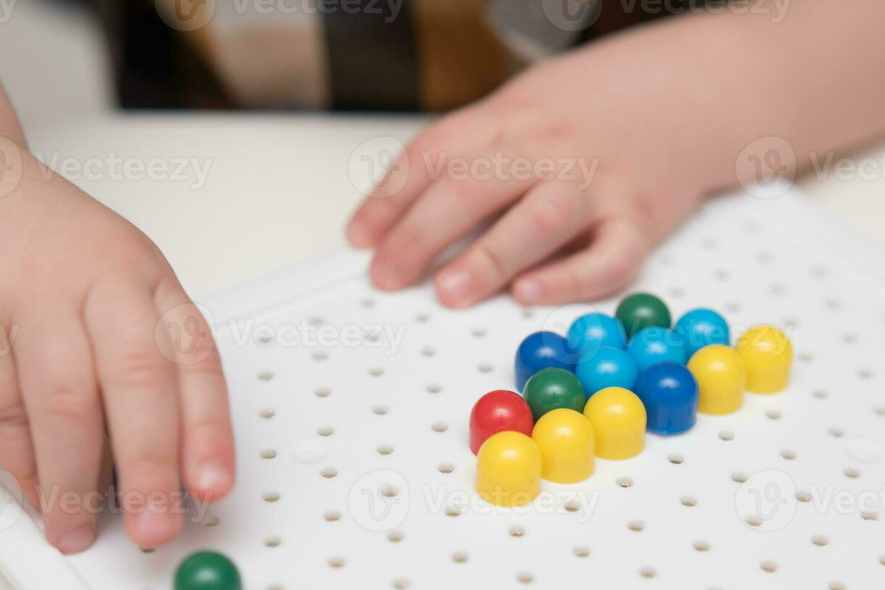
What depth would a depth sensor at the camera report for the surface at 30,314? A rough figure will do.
~0.25m
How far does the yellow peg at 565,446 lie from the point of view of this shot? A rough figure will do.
~0.27m
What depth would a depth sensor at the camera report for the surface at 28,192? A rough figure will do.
~0.27m
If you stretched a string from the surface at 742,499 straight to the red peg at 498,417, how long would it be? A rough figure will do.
~0.04m
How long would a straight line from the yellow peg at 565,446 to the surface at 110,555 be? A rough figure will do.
~0.08m
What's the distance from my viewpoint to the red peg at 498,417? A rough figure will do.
~0.28m
